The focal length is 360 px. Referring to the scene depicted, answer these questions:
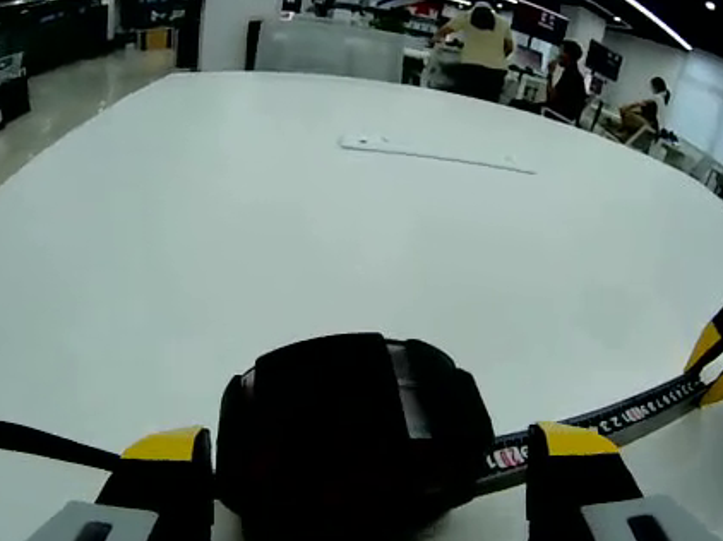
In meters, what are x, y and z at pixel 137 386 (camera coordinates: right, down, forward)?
(-0.114, 0.060, 0.154)

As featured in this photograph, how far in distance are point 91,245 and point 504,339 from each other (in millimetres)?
307

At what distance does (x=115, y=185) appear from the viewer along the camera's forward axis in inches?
11.78

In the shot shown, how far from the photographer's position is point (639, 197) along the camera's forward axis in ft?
1.672

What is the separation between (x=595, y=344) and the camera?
21.4 centimetres

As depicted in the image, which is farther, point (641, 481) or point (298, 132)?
point (298, 132)

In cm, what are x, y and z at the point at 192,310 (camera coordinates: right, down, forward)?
(-10.0, 2.4, 19.9)

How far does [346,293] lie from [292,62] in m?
1.029

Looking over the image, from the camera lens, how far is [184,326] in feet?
0.620

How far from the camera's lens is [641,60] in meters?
4.316

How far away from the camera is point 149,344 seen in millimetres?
174

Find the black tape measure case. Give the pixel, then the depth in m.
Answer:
(352, 447), 0.075 m

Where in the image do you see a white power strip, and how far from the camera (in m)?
(432, 154), 0.451 m

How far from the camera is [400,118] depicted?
577 millimetres

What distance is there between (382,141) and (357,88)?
369 mm

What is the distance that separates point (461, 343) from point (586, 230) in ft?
0.860

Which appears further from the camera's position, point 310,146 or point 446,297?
point 310,146

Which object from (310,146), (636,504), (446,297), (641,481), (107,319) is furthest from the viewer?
(310,146)

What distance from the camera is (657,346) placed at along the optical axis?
216 millimetres
